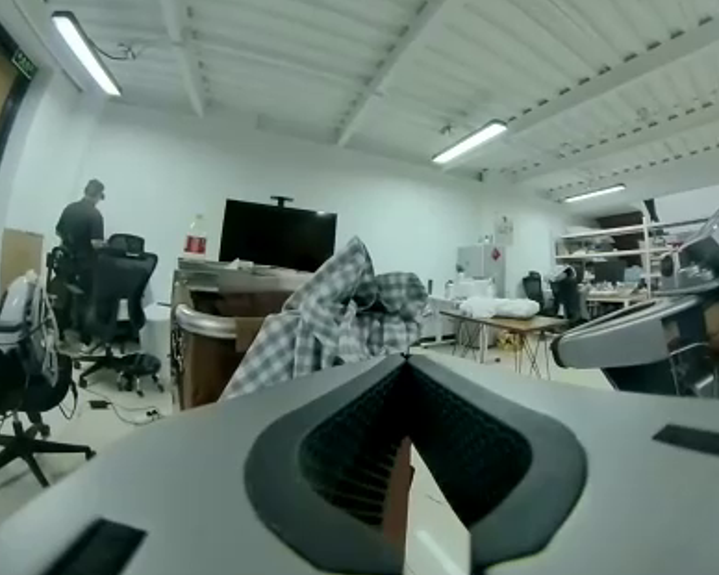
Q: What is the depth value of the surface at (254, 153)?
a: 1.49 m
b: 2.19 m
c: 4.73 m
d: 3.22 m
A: d
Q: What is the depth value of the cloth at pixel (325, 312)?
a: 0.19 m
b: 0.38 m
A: b
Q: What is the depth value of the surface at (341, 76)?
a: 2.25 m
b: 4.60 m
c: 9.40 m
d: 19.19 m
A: a
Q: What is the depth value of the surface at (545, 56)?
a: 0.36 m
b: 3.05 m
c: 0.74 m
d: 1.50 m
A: d
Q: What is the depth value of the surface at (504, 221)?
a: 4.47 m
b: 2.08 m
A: a
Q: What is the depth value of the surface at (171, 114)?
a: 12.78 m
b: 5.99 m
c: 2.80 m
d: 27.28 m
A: c
